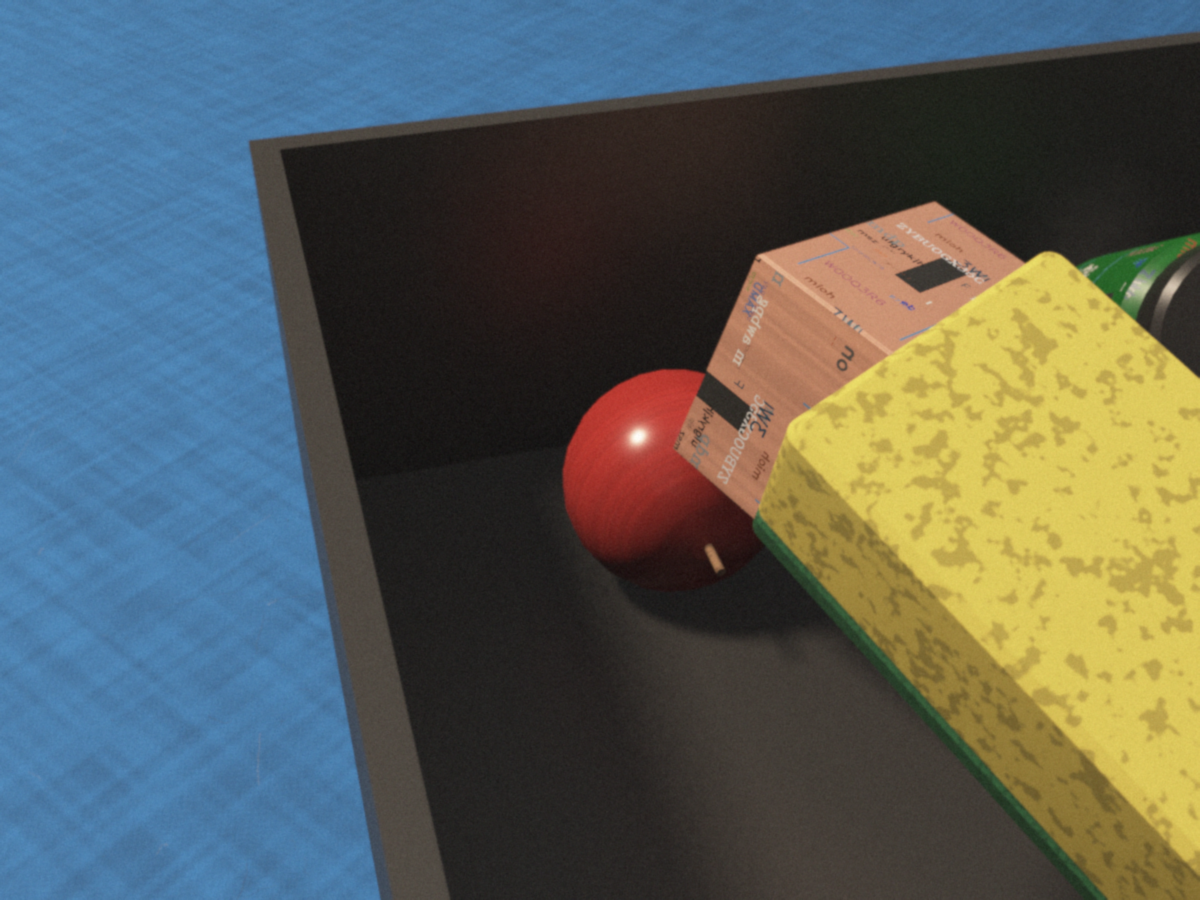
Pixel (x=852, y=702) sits 14.8 in from the camera.
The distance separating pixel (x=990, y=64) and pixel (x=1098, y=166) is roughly 2.4 in.
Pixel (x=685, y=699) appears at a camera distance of 14.8 in.
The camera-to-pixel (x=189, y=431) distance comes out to 18.7 in.
